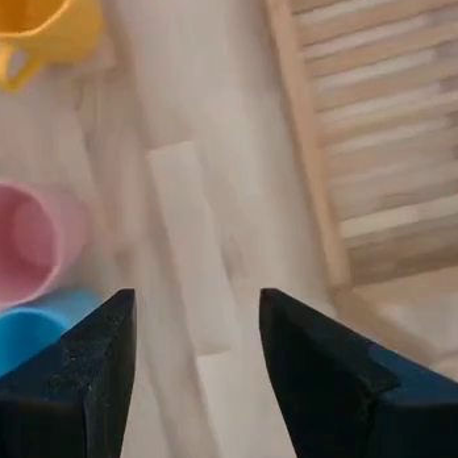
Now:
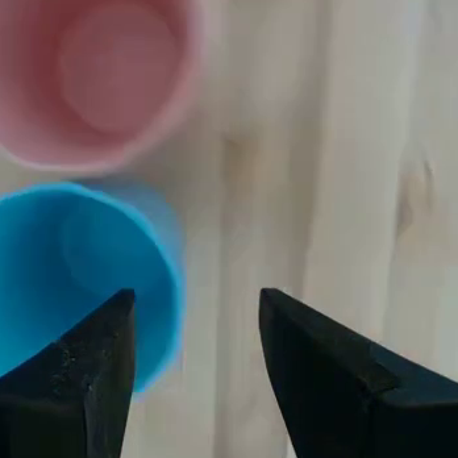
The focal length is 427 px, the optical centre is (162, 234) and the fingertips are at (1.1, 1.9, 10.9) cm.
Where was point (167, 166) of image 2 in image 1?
[84, 275]
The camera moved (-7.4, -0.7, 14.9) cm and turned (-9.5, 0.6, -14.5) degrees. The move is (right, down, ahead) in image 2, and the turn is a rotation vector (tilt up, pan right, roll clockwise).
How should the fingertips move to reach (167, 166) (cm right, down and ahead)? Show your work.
In image 1: (84, 275)
Lens distortion: small
Without the rotation = (84, 275) rotated by (9.5, -0.6, 14.5) degrees = (80, 183)
Shift in x = 80 - 167 = -87 px
Pixels from centre = 80 - 162 = -82 px
Depth = (focal length × move right - pixels from centre × move ahead) / shift = (427 × (-7.4) - (-82) × 14.9) / (-87) = (-3159.8 - (-1221.8)) / (-87) = -1938 / (-87) = 22.3 cm
Right of the camera = (x - centre x) × depth / focal length = (167 - 162) × 22.3 / 427 = 0.3 cm
Down from the camera = (y - centre y) × depth / focal length = (166 - 234) × 22.3 / 427 = -3.6 cm
Offset = (right, down, depth) - fingertips = (0.3, -3.6, 22.3) - (1.1, 1.9, 10.9) = (-0.8, -5.5, 11.4) cm
Would closing now pinch that exact spot? no
